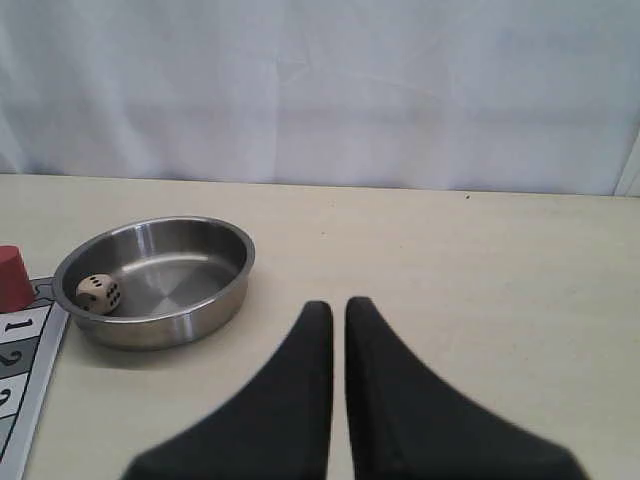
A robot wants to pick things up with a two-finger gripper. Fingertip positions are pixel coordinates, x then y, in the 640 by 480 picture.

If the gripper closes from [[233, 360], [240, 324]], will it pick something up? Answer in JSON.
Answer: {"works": false, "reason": "finger_hits_object"}

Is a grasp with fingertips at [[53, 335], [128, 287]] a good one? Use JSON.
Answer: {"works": true}

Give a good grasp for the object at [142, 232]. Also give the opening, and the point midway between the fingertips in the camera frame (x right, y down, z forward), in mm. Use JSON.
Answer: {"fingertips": [[46, 314], [133, 295]], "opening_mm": 73, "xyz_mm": [-209, 77, 456]}

